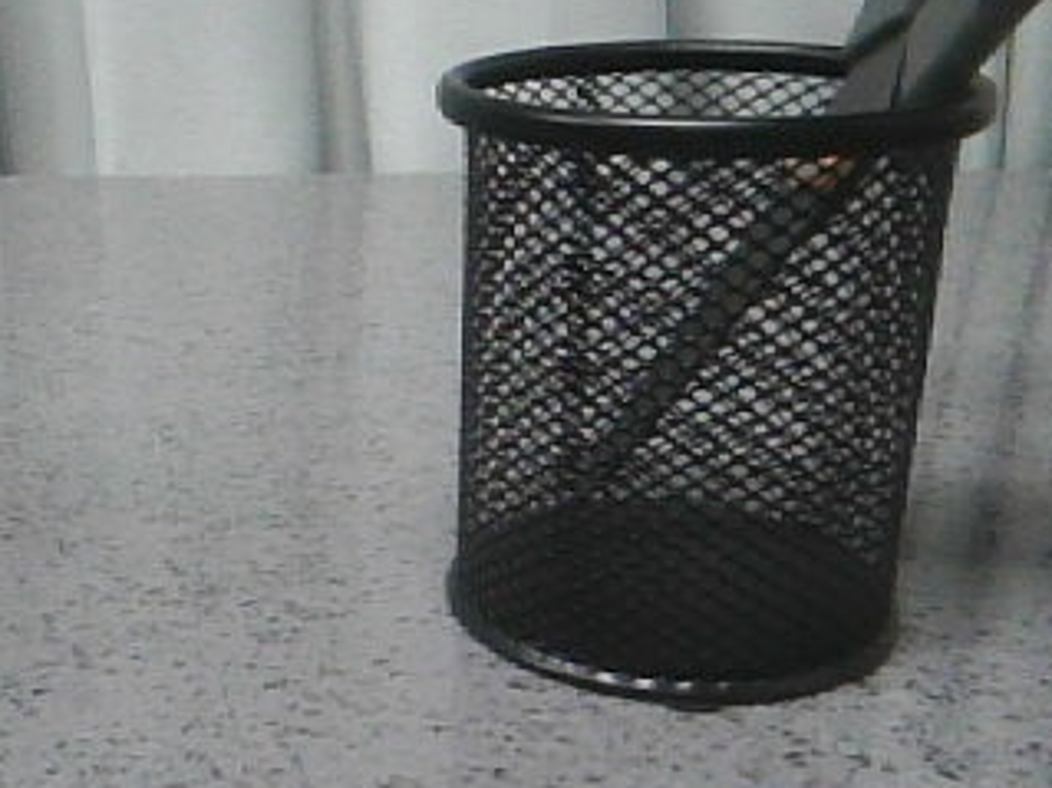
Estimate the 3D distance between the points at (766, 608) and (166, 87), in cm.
46.2
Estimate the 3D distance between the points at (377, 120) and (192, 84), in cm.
7.8
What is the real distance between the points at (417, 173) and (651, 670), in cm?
44.6
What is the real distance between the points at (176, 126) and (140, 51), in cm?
3.3
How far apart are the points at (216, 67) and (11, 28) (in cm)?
10.4
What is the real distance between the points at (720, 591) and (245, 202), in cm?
45.6
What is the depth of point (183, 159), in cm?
67.3
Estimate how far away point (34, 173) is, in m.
0.717
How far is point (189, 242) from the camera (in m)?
0.686
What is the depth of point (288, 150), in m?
0.677
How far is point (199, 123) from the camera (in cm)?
66.6
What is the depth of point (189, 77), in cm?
65.7
